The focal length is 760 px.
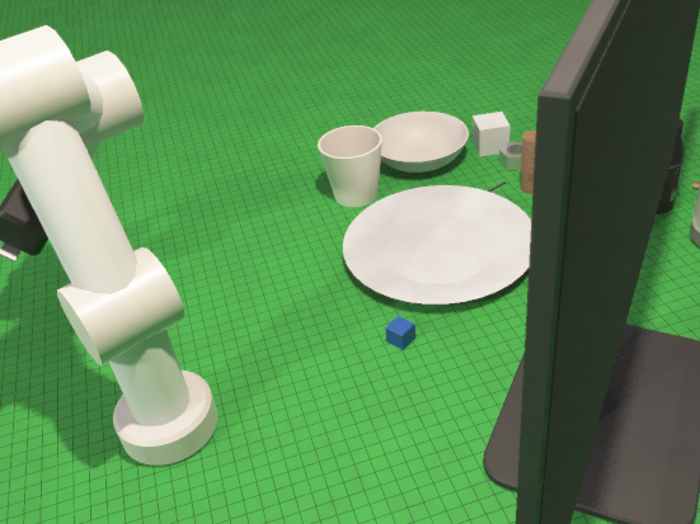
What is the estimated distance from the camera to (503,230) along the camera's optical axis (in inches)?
34.91

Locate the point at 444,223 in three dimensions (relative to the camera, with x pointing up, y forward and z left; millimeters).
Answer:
(46, 918, -114)

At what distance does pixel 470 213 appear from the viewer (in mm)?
923

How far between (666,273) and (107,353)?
1.889 ft

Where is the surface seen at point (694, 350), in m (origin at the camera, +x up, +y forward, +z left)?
(-0.084, 0.711, -0.324)

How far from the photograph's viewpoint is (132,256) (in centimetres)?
60.3

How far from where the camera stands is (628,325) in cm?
74.6

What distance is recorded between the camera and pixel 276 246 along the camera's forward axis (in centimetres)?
92.6

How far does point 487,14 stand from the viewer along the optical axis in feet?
4.638

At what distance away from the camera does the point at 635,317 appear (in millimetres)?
767

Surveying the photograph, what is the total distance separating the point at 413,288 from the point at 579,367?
48.2 centimetres

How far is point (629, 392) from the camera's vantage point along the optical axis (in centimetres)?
68.1

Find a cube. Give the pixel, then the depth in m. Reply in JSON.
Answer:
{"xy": [489, 132], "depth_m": 1.013}

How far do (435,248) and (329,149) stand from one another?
20.1 cm

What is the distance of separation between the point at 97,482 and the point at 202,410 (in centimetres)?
11.3
